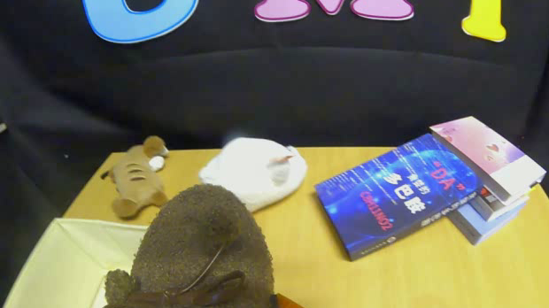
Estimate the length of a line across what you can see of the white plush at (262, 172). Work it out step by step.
Actual size ≈ 15.5 cm
Opposite edges: (221, 149), (294, 191)
Size in pixels = √((294 - 221)² + (191 - 149)²) = 84 px
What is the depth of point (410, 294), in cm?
36.0
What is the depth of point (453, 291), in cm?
34.1
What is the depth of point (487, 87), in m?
0.577
